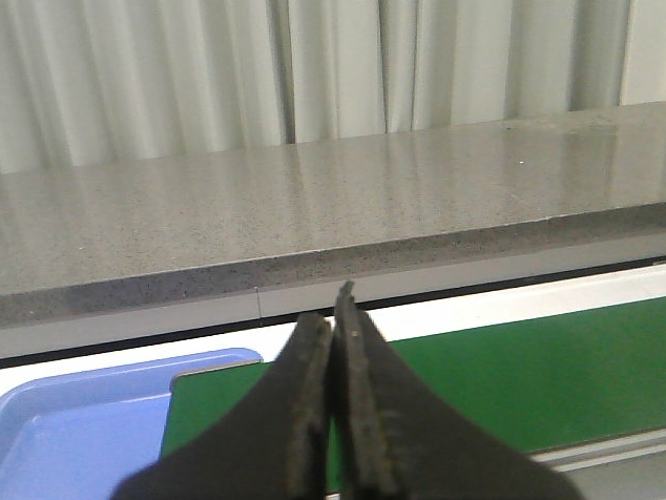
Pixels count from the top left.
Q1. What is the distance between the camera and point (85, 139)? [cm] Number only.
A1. 113.6

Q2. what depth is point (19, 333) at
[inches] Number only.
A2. 23.9

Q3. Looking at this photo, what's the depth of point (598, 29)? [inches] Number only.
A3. 47.6

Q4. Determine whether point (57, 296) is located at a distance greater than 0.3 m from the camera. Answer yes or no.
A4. yes

